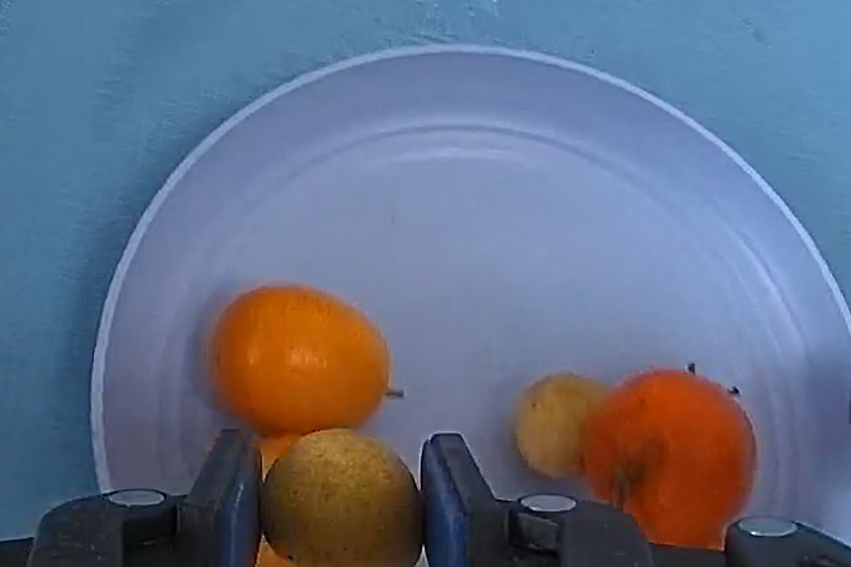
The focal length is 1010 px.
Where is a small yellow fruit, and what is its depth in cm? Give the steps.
Position in the image: (555, 422)
Opposite edges: (535, 472), (571, 374)
Apparent span = √((571 − 535)² + (472 − 374)²) = 104 px
Actual span ≈ 2.4 cm
Depth = focal length × actual span / apparent span = 1010 × 2.4 / 104 = 23.3 cm
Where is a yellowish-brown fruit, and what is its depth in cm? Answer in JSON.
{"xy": [342, 510], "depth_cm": 13.0}
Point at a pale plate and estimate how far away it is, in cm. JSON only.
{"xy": [485, 148], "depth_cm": 26.7}
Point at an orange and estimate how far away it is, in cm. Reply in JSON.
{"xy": [297, 358], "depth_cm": 21.2}
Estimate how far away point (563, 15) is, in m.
0.308
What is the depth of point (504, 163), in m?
0.266
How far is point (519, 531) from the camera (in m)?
0.104
